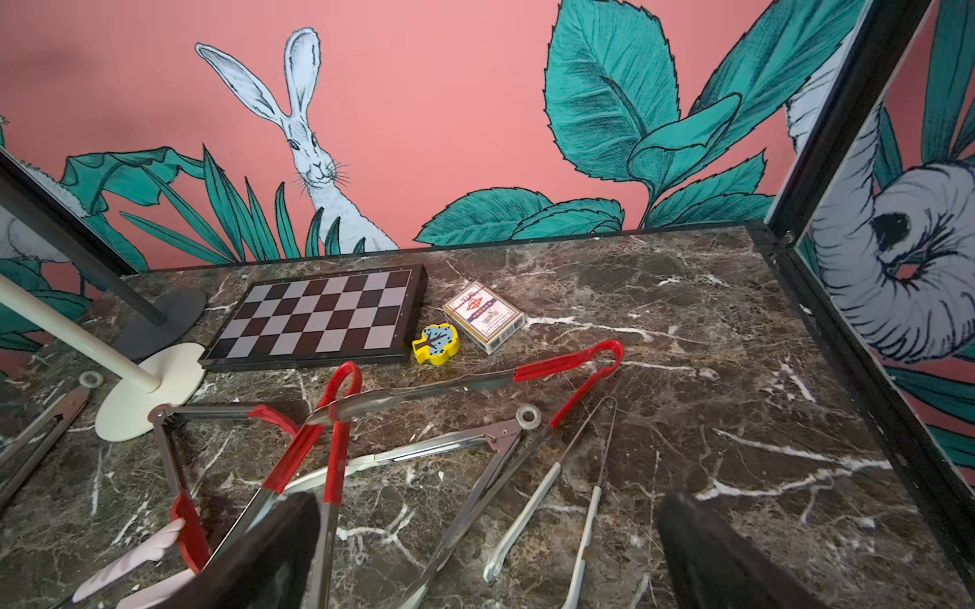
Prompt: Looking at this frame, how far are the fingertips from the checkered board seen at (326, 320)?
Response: 40.8 cm

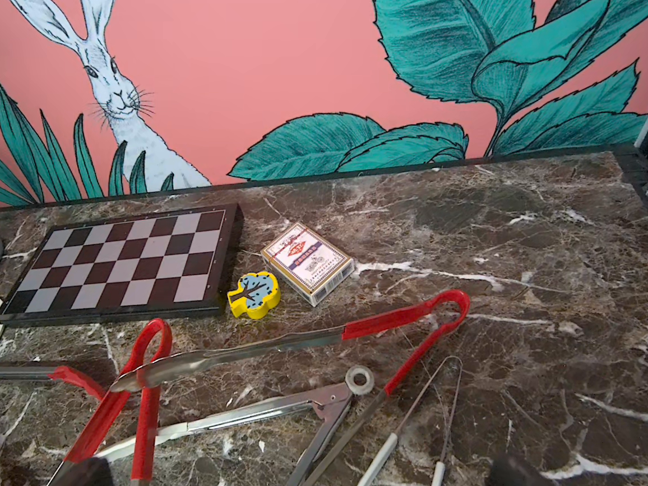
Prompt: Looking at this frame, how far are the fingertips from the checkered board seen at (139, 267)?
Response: 39.3 cm

